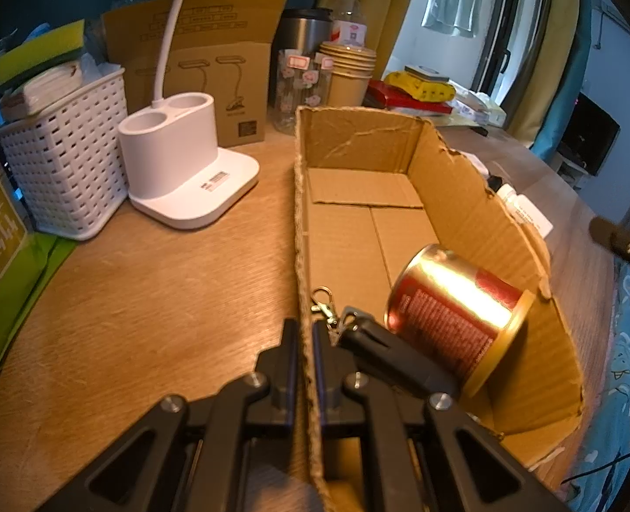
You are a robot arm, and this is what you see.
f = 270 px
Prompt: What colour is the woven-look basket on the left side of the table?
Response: The basket is white.

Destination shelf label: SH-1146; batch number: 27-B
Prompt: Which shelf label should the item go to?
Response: It should go to the shelf labelled SH-1146.

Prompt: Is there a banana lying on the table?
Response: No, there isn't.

Prompt: How far does the point at (195, 210) sit from the brown carton at (212, 70)?
Response: I get 14.5 cm.

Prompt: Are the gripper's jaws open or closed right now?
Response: Nearly closed, with a small gap.

Prompt: So how far away from us is the brown carton at (212, 70) in this picture?
Response: About 19.8 cm.

